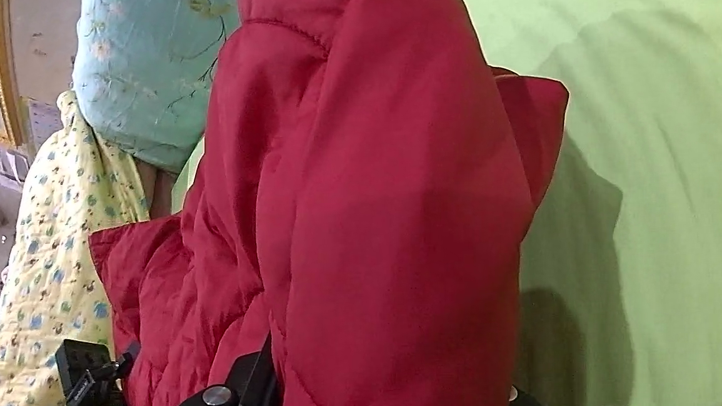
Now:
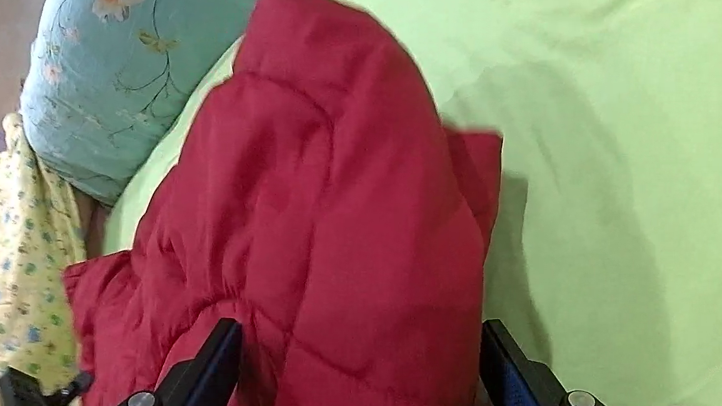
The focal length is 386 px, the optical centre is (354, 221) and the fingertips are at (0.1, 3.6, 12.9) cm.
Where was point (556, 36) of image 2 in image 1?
[666, 2]
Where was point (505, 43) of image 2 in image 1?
[606, 4]
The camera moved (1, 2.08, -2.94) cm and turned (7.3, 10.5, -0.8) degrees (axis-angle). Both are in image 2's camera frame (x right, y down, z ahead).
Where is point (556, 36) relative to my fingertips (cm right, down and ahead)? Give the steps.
In image 1: (666, 2)
Lens distortion: too large to triangulate
Depth by eye ~ 17.1 cm
Right of the camera ~ 10.9 cm
Down from the camera ~ -10.0 cm
Offset = (right, down, depth) - fingertips = (10.9, -10.0, 17.1) - (0.1, 3.6, 12.9) = (10.8, -13.6, 4.2) cm
Would the fingertips close on that exact spot? no
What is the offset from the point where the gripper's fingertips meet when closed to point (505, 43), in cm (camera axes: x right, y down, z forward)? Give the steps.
In image 1: (606, 4)
Lens distortion: too large to triangulate
Depth by eye ~ 20.0 cm
Right of the camera ~ 9.0 cm
Down from the camera ~ -10.6 cm
Offset = (right, down, depth) - fingertips = (9.0, -10.6, 20.0) - (0.1, 3.6, 12.9) = (8.9, -14.2, 7.1) cm
Would the fingertips close on that exact spot? no
